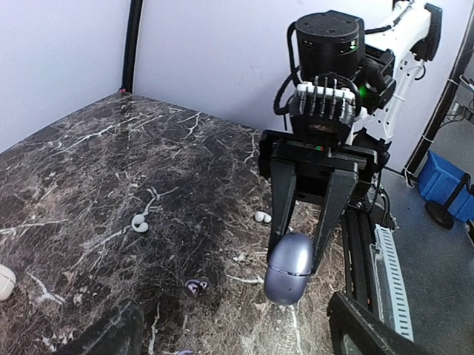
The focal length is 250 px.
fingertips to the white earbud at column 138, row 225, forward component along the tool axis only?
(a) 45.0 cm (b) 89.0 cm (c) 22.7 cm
c

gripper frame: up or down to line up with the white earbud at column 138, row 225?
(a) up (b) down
b

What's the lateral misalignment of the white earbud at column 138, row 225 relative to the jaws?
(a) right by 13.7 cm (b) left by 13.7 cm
b

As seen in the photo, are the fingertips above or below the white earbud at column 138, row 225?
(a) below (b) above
a

